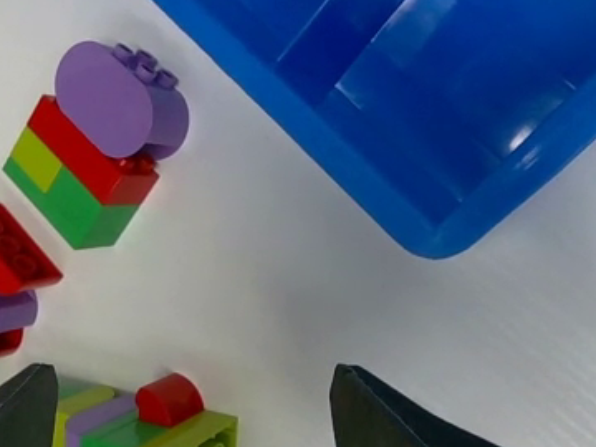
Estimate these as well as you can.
Query: From the middle of the image, which direction, left or right, should a sideways sweep go so that it reaches the border having never met the bright blue plastic tray at pixel (x=444, y=35)?
Result: left
Query: Suppose the bright blue plastic tray at pixel (x=444, y=35) and a cup placed at the exact middle of the image trade positions. Which way does the cup travel, left or right?
Result: right
